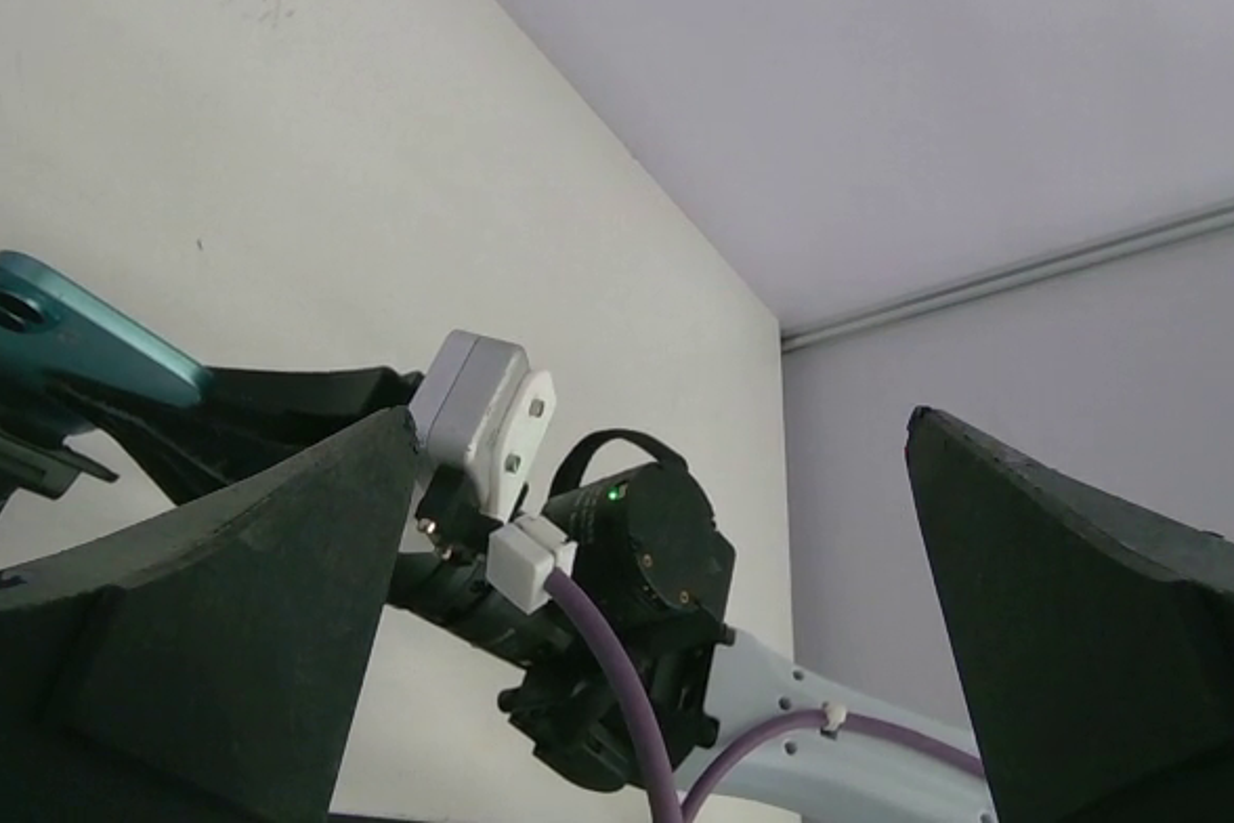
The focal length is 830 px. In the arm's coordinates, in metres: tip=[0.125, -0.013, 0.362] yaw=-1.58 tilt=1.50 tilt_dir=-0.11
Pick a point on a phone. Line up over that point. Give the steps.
Phone: pixel (51, 328)
Spot straight below the gripper: left of the image
Offset right in the image ≈ -0.044 m (measured in the arm's xy plane; from this camera angle, the point appears right of the landing spot)
Offset up in the image ≈ 0.066 m
Image right, in the arm's axes = (cos(yaw), sin(yaw)) = (cos(-1.58), sin(-1.58)) = (-0.009, -1.000)
Image up, in the arm's axes = (-sin(yaw), cos(yaw)) = (1.000, -0.009)
Move = offset right · image right + offset up · image up = -0.044 · (-0.009, -1.000) + 0.066 · (1.000, -0.009) = (0.066, 0.043) m
Target = tip + move = (0.125, -0.013) + (0.066, 0.043) = (0.191, 0.030) m
Length of the move = √(0.066² + 0.043²) = 0.079 m
Lined up already (within 0.02 m)? 0.079 ≥ 0.02, so no
